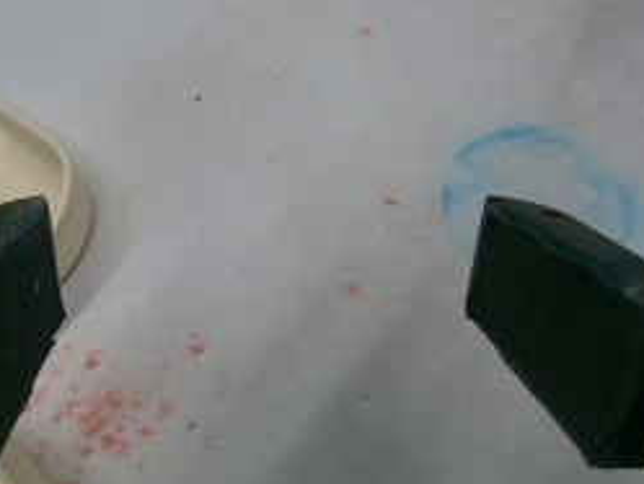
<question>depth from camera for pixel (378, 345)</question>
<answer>14.6 cm.</answer>
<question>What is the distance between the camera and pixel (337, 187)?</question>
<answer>17.3 cm.</answer>
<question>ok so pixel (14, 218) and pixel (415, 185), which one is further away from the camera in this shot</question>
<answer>Pixel (415, 185).</answer>
